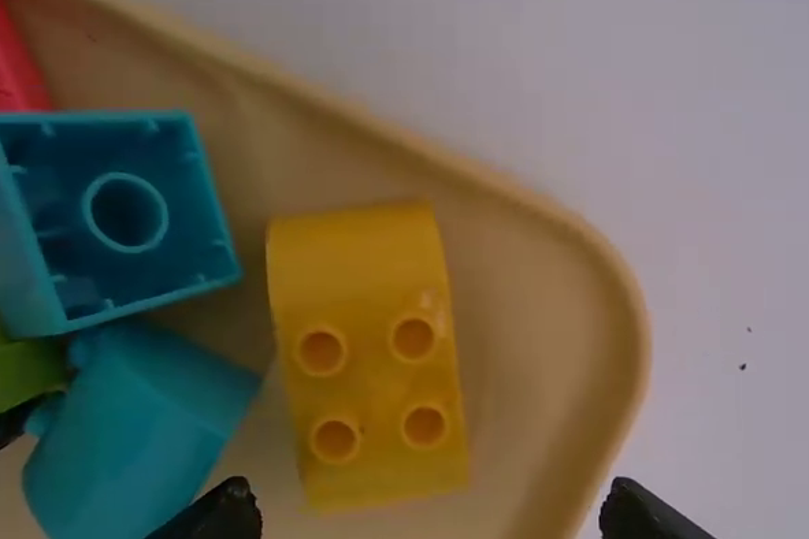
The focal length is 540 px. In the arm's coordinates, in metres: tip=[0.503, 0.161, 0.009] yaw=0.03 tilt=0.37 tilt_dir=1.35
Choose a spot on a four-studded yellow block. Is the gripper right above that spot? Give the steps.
Four-studded yellow block: at (379, 365)
Where the gripper would land: (424, 492)
Gap right in the picture ≈ -0.008 m
Gap up in the picture ≈ 0.024 m
Picture right, in the arm's axes = (cos(yaw), sin(yaw)) = (cos(0.03), sin(0.03)) = (1.000, 0.030)
Picture up, in the arm's axes = (-sin(yaw), cos(yaw)) = (-0.030, 1.000)
Move = gap right * picture right + gap up * picture up = -0.008 * (1.000, 0.030) + 0.024 * (-0.030, 1.000) = (-0.009, 0.024) m
Target = tip + move = (0.503, 0.161) + (-0.009, 0.024) = (0.494, 0.185) m
Distance to move = sqrt((-0.009)^2 + 0.024^2) = 0.026 m
Lined up (within 0.02 m)? 0.026 >= 0.02, so no
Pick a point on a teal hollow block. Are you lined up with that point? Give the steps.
Teal hollow block: at (127, 220)
Where the gripper would land: (424, 492)
Gap right in the picture ≈ -0.053 m
Gap up in the picture ≈ 0.051 m
Picture right, in the arm's axes = (cos(yaw), sin(yaw)) = (cos(0.03), sin(0.03)) = (1.000, 0.030)
Picture up, in the arm's axes = (-sin(yaw), cos(yaw)) = (-0.030, 1.000)
Move = gap right * picture right + gap up * picture up = -0.053 * (1.000, 0.030) + 0.051 * (-0.030, 1.000) = (-0.055, 0.049) m
Target = tip + move = (0.503, 0.161) + (-0.055, 0.049) = (0.448, 0.210) m
Distance to move = sqrt((-0.055)^2 + 0.049^2) = 0.074 m
Lined up (within 0.02 m)? 0.074 >= 0.02, so no
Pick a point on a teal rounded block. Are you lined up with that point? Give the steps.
Teal rounded block: at (141, 434)
Where the gripper would land: (424, 492)
Gap right in the picture ≈ -0.049 m
Gap up in the picture ≈ 0.014 m
Picture right, in the arm's axes = (cos(yaw), sin(yaw)) = (cos(0.03), sin(0.03)) = (1.000, 0.030)
Picture up, in the arm's axes = (-sin(yaw), cos(yaw)) = (-0.030, 1.000)
Move = gap right * picture right + gap up * picture up = -0.049 * (1.000, 0.030) + 0.014 * (-0.030, 1.000) = (-0.049, 0.013) m
Target = tip + move = (0.503, 0.161) + (-0.049, 0.013) = (0.454, 0.174) m
Distance to move = sqrt((-0.049)^2 + 0.013^2) = 0.051 m
Lined up (within 0.02 m)? 0.051 >= 0.02, so no
